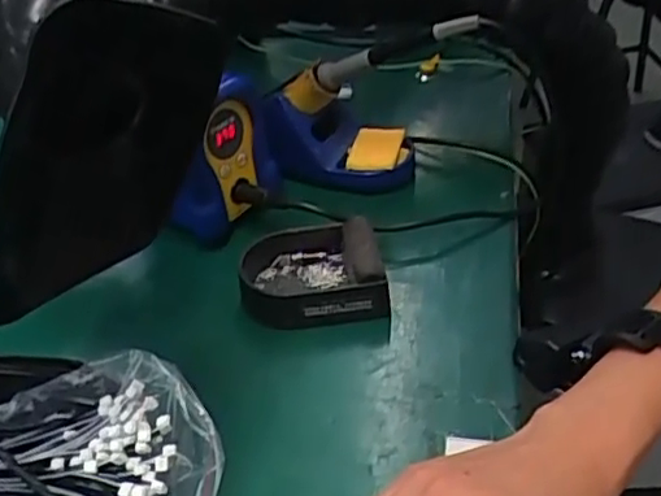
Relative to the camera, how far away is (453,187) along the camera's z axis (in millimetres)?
743

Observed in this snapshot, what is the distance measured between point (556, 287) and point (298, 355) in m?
0.500

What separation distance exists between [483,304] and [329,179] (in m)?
0.196

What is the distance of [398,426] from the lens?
1.445ft

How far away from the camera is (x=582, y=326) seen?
3.101ft

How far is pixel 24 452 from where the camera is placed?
0.400 m

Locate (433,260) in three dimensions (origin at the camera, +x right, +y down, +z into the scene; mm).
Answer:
(79, 10, 574)

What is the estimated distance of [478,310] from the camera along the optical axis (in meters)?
0.518

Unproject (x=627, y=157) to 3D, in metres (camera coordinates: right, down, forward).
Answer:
(0.460, -0.140, 1.157)

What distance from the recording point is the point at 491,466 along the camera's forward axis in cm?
35.1

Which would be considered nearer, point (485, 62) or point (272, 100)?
point (272, 100)

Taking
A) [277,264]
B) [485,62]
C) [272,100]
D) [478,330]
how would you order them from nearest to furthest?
[478,330], [277,264], [272,100], [485,62]

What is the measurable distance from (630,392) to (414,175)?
32.7 cm

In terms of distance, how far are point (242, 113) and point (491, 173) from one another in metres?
0.285

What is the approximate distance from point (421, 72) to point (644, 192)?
1.720 feet

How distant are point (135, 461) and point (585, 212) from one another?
0.689m

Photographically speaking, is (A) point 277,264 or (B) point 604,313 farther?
(B) point 604,313

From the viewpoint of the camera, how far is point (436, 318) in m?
0.512

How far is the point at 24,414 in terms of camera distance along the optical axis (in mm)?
410

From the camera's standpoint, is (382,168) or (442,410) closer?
(442,410)

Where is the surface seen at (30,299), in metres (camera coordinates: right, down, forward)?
(-0.173, 0.030, 0.421)

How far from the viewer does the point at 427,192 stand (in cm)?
73.3

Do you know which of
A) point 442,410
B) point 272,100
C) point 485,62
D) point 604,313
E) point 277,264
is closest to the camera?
point 442,410
